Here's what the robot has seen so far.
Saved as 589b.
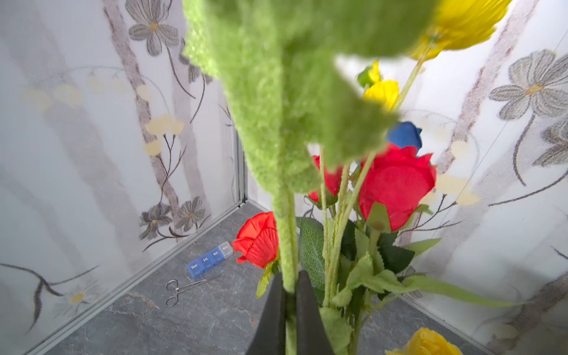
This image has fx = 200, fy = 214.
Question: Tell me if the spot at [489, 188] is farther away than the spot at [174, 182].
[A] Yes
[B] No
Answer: B

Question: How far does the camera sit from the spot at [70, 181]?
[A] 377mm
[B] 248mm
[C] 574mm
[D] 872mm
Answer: A

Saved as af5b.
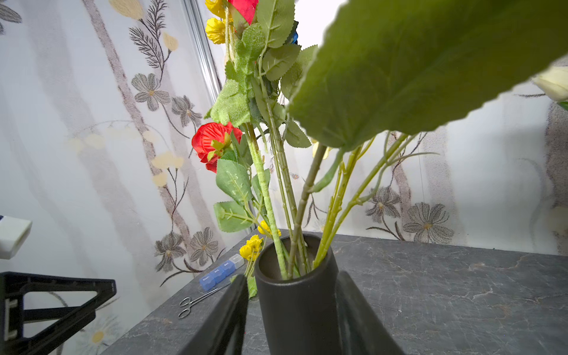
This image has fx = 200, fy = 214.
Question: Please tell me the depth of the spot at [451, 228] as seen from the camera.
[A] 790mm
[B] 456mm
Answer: B

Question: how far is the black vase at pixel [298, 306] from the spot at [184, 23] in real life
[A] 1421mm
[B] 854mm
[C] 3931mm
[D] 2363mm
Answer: B

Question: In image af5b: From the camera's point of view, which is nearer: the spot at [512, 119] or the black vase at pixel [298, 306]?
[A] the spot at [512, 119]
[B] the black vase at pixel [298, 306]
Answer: B

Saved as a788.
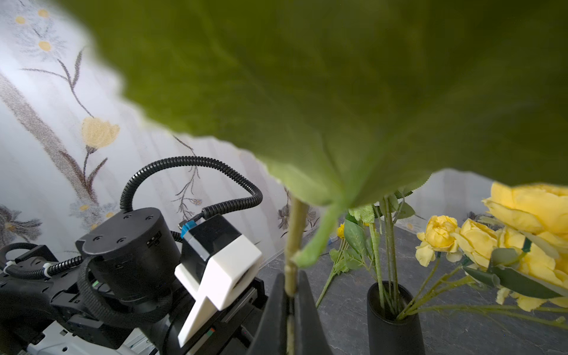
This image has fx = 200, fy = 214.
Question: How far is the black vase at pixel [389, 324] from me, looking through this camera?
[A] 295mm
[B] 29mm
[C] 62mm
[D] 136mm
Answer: A

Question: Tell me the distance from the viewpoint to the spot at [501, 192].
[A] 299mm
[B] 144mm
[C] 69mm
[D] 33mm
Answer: B

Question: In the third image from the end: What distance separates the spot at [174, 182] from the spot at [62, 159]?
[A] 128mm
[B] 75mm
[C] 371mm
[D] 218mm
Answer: D

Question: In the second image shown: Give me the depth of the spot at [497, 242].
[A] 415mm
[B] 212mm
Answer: A

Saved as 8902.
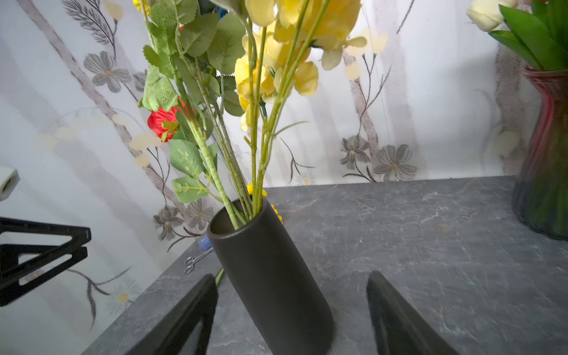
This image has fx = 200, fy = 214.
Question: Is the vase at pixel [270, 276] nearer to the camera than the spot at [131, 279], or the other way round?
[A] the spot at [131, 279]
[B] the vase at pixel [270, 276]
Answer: B

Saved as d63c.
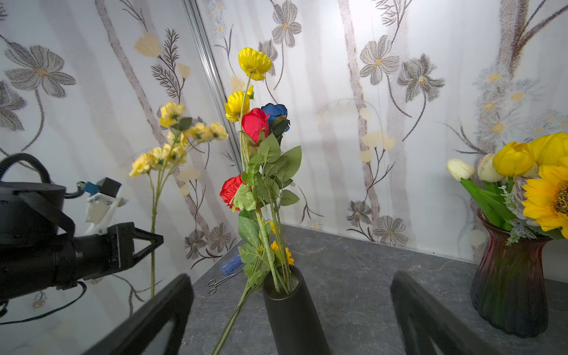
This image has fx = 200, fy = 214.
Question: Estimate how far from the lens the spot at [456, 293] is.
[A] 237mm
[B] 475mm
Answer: B

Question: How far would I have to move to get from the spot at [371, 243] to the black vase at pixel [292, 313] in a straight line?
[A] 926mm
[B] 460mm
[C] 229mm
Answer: B

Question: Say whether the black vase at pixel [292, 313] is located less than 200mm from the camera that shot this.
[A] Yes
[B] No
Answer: B

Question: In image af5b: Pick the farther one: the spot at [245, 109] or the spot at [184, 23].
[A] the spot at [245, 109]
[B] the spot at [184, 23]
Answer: B

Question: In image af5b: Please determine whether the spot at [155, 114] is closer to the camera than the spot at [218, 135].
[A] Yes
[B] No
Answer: B

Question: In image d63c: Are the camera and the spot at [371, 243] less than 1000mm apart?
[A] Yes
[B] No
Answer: A

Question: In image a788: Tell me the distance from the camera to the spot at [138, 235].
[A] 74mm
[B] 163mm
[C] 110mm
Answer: B

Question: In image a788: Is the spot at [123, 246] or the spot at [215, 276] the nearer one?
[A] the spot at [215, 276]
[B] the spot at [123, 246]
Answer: A

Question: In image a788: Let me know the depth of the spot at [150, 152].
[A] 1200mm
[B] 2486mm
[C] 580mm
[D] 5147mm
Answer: C

